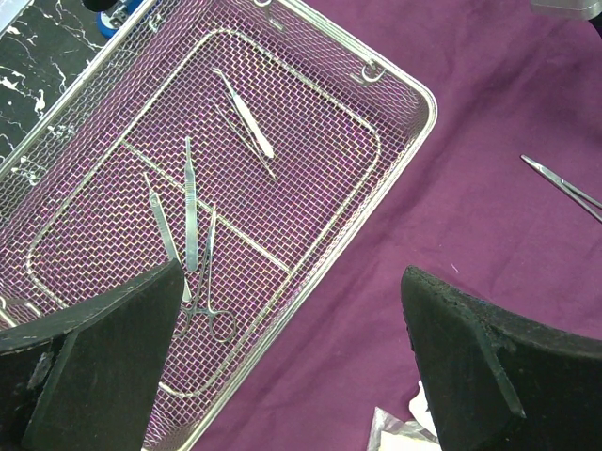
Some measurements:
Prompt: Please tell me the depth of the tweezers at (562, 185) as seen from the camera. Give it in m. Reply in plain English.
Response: Close to 0.346 m.

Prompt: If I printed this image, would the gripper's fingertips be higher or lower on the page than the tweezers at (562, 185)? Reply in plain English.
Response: The gripper's fingertips are lower in the image.

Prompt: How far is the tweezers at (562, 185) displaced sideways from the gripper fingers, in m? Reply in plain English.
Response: Just about 0.256 m right.

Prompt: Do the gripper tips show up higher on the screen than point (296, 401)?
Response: Yes.

